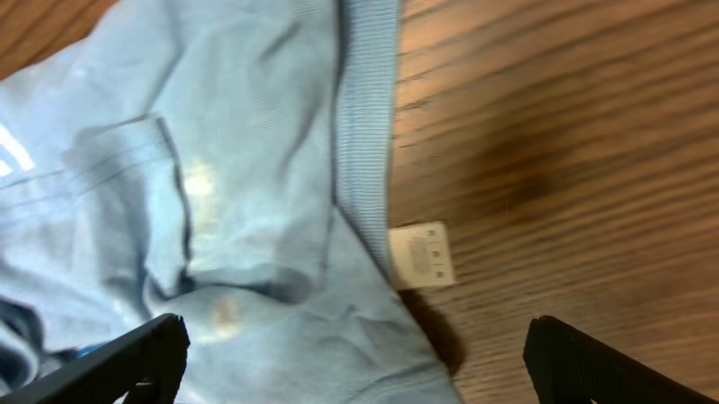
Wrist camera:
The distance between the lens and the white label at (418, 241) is 5.6 inches.
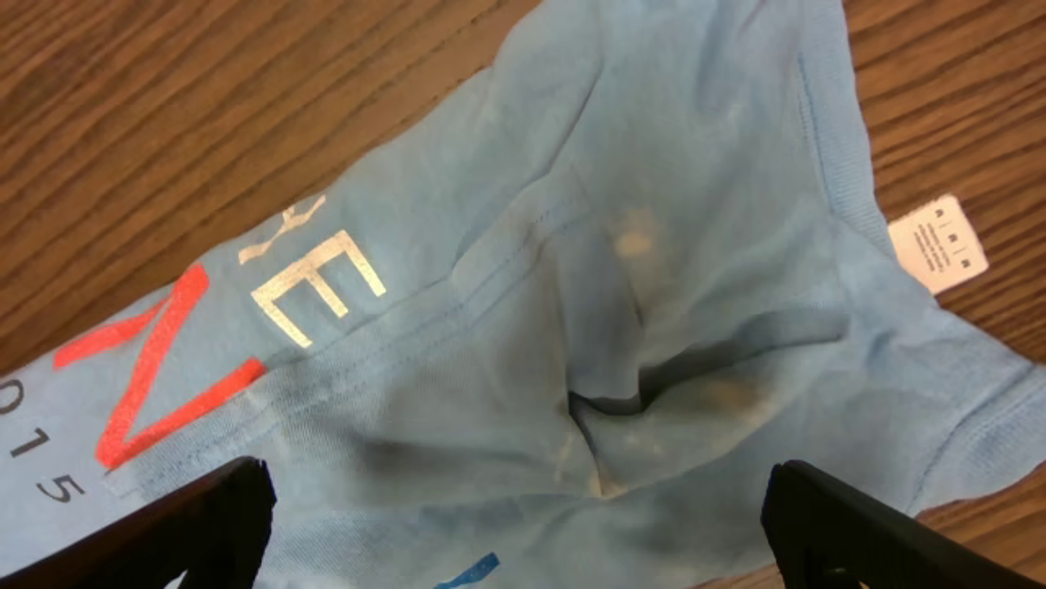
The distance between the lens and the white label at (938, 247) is 6.4 inches.
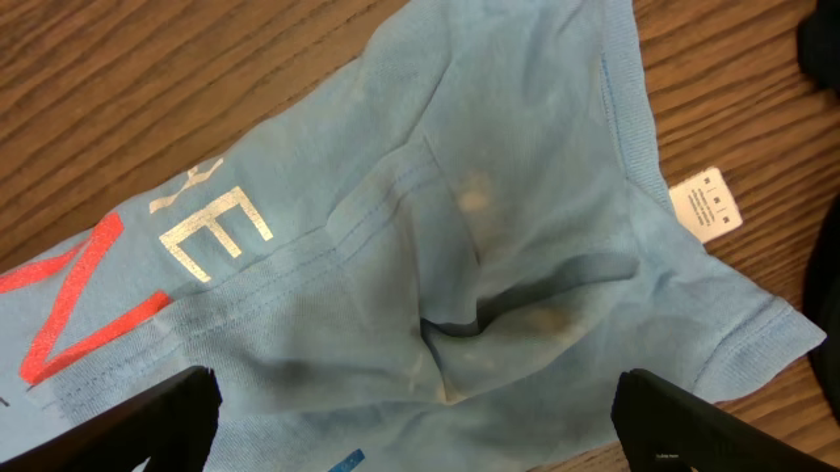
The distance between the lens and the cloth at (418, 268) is 6.2 inches.
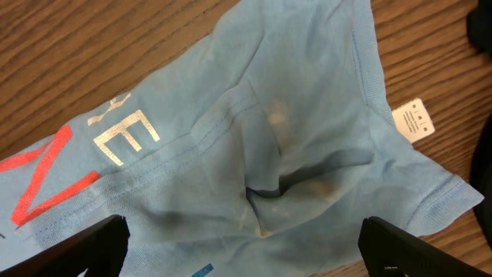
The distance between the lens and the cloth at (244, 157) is 6.2 inches.
